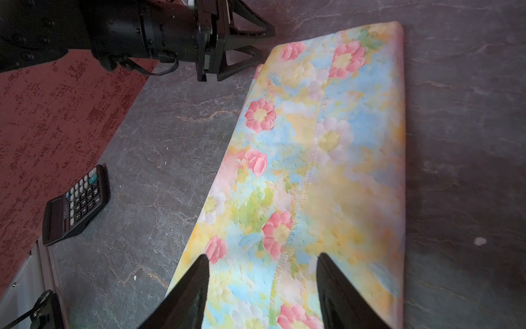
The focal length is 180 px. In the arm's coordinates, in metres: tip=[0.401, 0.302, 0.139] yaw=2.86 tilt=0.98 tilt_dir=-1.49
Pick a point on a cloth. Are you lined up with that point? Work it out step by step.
Cloth: at (307, 193)
Spot straight below the gripper: (306, 259)
Offset right in the image ≈ 0.008 m
Offset up in the image ≈ 0.055 m
Image right, in the arm's axes = (cos(yaw), sin(yaw)) = (cos(2.86), sin(2.86)) = (-0.961, 0.278)
Image up, in the arm's axes = (-sin(yaw), cos(yaw)) = (-0.278, -0.961)
Move = offset right * image right + offset up * image up = 0.008 * (-0.961, 0.278) + 0.055 * (-0.278, -0.961) = (-0.023, -0.051) m
Target = tip + move = (0.401, 0.302) + (-0.023, -0.051) = (0.378, 0.251) m
Distance to move = sqrt((-0.023)^2 + (-0.051)^2) = 0.056 m
Lined up (within 0.02 m)? 0.056 >= 0.02, so no
